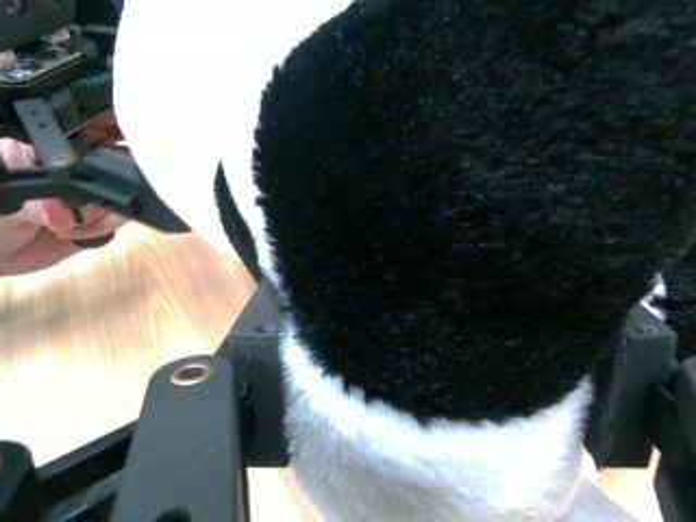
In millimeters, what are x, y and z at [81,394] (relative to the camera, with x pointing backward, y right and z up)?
(-287, -154, -78)

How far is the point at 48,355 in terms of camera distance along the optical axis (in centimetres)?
31.8

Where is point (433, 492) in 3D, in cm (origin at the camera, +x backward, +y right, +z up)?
(-7.1, 1.3, -3.5)

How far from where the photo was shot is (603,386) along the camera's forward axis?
74mm

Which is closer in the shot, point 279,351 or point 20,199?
point 279,351

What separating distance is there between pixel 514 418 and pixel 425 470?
0.61 inches

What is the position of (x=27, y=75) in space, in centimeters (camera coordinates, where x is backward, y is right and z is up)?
(-20.9, -13.3, 7.8)

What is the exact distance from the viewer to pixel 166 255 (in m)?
0.351

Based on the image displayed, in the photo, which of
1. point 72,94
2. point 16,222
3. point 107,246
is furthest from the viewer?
point 107,246

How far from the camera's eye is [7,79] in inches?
8.12

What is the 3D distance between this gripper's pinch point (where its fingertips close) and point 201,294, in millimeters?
232

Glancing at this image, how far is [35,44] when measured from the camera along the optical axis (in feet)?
0.723

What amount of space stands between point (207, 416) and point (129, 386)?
24.8 cm

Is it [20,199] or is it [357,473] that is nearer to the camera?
[357,473]

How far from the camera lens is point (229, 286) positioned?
1.019 feet

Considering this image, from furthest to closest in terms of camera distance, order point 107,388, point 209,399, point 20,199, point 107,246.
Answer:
1. point 107,246
2. point 107,388
3. point 20,199
4. point 209,399

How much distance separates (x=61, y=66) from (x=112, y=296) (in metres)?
0.166

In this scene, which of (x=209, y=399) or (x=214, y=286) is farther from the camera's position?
(x=214, y=286)

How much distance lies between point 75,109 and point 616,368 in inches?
9.34

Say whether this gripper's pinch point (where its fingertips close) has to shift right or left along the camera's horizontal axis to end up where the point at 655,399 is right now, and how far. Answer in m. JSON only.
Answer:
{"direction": "right", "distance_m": 0.029}

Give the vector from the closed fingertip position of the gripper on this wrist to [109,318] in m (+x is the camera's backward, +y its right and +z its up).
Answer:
(-0.213, -0.174, -0.029)

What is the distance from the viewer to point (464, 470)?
69 mm

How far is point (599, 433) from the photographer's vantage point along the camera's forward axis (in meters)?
0.075

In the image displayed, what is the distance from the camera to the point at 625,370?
0.071 m

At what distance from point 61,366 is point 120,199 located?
18.3 cm

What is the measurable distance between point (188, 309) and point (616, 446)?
27.5cm

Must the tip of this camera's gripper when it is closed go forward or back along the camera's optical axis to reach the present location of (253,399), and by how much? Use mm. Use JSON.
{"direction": "back", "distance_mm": 34}
